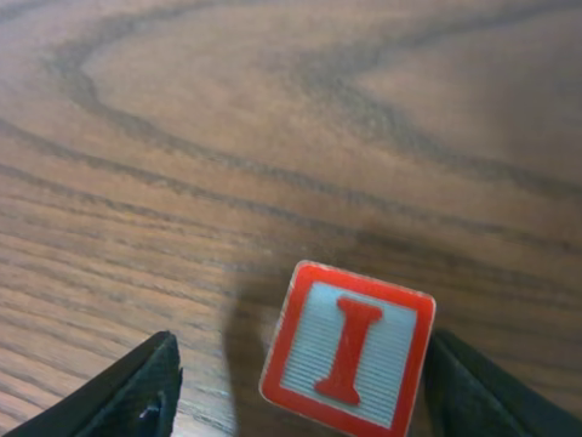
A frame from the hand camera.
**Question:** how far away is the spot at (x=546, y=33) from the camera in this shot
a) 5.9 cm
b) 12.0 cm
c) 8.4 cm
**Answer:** b

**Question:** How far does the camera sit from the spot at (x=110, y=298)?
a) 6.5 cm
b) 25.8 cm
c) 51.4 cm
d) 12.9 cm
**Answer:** d

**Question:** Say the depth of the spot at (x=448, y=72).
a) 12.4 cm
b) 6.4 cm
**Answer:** a

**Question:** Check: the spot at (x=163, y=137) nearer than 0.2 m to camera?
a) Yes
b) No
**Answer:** a

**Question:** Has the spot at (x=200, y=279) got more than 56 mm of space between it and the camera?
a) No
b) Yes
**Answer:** b

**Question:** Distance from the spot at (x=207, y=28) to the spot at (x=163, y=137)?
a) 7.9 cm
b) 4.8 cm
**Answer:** b

